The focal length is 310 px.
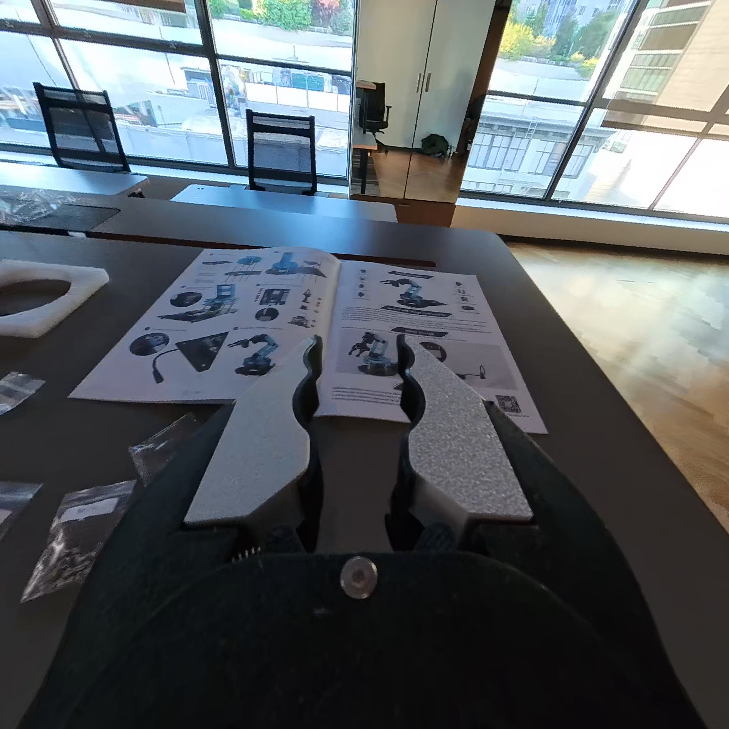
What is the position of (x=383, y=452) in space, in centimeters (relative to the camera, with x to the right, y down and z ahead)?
(1.5, 7.1, 24.6)

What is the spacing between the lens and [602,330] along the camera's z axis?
2.28 metres

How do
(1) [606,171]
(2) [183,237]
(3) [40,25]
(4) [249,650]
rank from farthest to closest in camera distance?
(1) [606,171], (3) [40,25], (2) [183,237], (4) [249,650]

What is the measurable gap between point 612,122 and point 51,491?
4410 millimetres

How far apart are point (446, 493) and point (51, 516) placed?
0.847 feet

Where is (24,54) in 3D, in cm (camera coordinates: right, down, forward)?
(-280.6, -256.4, 252.6)

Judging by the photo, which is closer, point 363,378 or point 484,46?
point 363,378

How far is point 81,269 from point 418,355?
1.484 feet

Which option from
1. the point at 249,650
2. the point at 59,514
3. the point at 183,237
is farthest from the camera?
the point at 183,237

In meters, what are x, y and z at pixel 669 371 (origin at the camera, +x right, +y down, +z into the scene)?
(2.003, 0.044, 2.011)

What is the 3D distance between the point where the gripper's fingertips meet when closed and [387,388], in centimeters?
14.6

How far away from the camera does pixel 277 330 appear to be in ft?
1.05

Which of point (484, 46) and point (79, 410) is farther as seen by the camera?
point (484, 46)

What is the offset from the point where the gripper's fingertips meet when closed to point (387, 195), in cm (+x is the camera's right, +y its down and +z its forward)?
(20.4, -147.9, 254.4)

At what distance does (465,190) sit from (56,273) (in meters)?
3.75

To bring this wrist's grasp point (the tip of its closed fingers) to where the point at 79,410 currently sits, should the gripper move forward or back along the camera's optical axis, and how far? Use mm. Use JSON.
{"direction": "forward", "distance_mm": 94}

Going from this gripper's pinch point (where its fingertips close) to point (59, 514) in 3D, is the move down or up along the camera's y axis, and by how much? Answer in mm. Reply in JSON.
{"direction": "down", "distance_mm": 108}

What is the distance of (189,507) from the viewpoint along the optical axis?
6.5 centimetres

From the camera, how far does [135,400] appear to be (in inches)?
10.13

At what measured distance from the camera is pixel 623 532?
218 mm

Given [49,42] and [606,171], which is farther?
[606,171]

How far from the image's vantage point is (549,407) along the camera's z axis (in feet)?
0.97

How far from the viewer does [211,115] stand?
2833mm

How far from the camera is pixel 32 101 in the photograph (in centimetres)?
274.0

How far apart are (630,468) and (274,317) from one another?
358mm

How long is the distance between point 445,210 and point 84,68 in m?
3.31

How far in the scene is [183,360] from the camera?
0.29 metres
